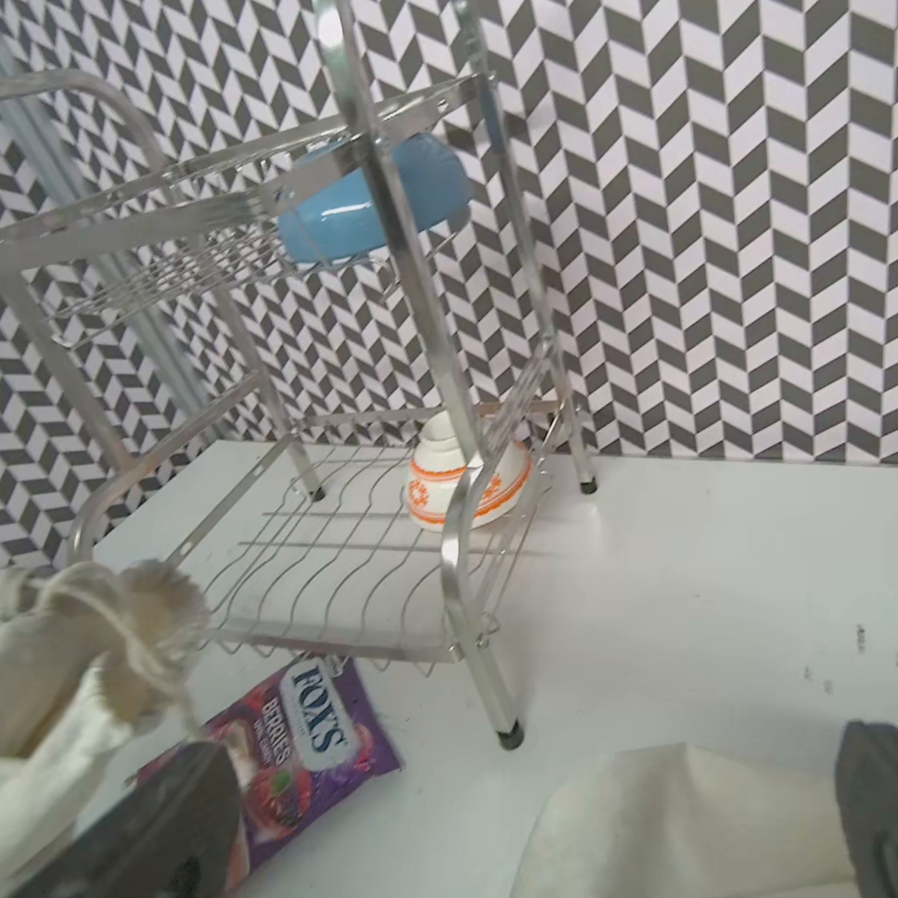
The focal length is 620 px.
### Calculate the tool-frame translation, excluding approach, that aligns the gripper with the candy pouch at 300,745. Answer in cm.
Go 12.9 cm left and 29.3 cm down.

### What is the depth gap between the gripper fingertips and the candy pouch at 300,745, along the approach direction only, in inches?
8.3 in forward.

